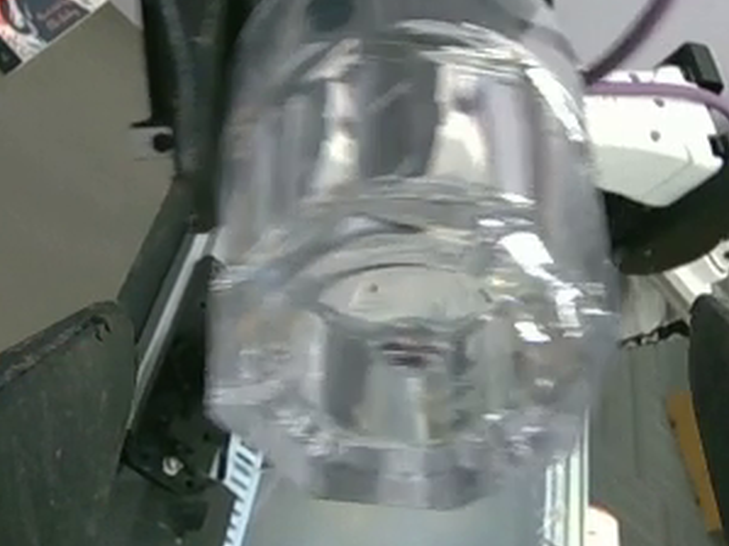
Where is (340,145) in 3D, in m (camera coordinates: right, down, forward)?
(-0.004, -0.022, 0.162)

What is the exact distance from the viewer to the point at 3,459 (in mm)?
106

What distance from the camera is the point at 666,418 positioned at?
11.693 feet

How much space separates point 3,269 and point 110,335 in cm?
55.8

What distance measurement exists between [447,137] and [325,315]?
0.036 m

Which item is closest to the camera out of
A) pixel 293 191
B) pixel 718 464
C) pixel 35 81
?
pixel 718 464

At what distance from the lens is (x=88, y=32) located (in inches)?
31.50

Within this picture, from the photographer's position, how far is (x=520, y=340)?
15.5cm

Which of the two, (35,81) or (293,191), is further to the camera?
(35,81)

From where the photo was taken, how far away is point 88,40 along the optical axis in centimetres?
79.7

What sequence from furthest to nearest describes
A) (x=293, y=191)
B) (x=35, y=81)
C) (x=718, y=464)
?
(x=35, y=81) → (x=293, y=191) → (x=718, y=464)

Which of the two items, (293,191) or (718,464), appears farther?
(293,191)

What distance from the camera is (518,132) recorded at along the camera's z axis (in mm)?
166

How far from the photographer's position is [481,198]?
15.1 cm

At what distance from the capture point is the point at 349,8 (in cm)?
19.1

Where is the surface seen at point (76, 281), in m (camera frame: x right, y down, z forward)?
(-0.208, 0.005, 0.700)

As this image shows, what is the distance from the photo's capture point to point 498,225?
0.148 m

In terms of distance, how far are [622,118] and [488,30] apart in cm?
31.3

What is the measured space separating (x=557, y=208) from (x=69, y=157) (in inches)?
25.06

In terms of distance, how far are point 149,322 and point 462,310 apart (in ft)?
1.957

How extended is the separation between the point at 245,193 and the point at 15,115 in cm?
59.8

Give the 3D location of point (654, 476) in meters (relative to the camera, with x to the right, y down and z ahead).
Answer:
(0.994, 0.692, 3.282)
